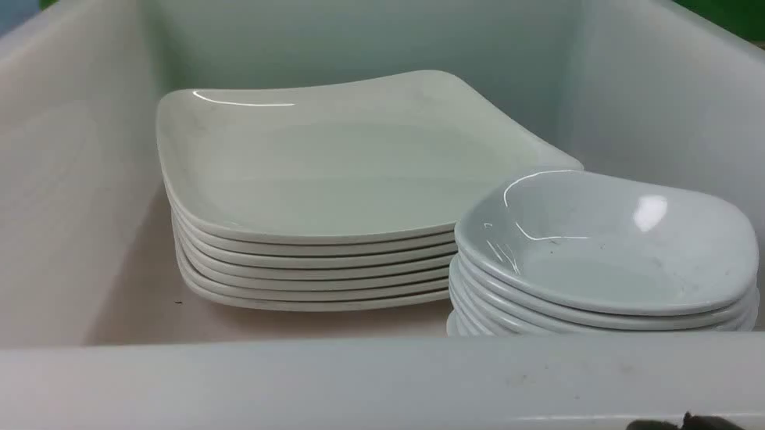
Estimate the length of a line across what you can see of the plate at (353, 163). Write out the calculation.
Physical span ≈ 23.5 cm
Edges: (163, 175), (549, 144)
Apparent span = √((549 - 163)² + (175 - 144)²) = 387 px
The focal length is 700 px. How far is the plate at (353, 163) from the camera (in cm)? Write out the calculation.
Distance from the camera = focal length · physical span / apparent span = 700 · 23.5 / 387 = 42.5 cm
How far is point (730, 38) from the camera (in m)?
0.396
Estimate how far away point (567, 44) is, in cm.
57.8
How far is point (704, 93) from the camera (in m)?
0.396
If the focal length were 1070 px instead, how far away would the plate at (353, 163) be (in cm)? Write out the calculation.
Distance from the camera = focal length · physical span / apparent span = 1070 · 23.5 / 387 = 65.0 cm
